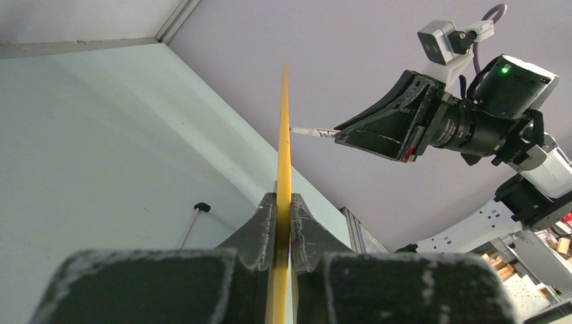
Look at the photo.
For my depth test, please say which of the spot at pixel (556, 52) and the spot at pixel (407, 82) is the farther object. spot at pixel (556, 52)
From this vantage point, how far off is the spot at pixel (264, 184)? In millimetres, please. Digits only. 631
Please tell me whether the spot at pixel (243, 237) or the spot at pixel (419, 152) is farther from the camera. spot at pixel (419, 152)
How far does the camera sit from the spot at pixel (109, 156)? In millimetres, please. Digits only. 360
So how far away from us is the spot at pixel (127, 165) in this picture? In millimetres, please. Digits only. 372
